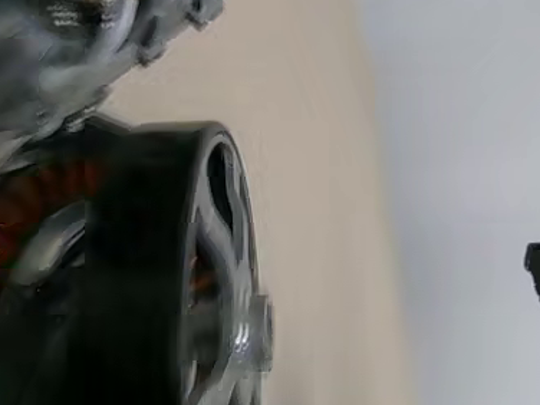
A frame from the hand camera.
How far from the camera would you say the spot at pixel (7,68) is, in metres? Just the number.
0.111
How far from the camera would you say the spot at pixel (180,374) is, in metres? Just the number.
0.077
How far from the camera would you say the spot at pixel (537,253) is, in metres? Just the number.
0.102
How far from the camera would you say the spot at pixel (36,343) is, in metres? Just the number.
0.074
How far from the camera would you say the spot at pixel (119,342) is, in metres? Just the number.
0.079
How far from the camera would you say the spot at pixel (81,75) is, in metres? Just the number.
0.114
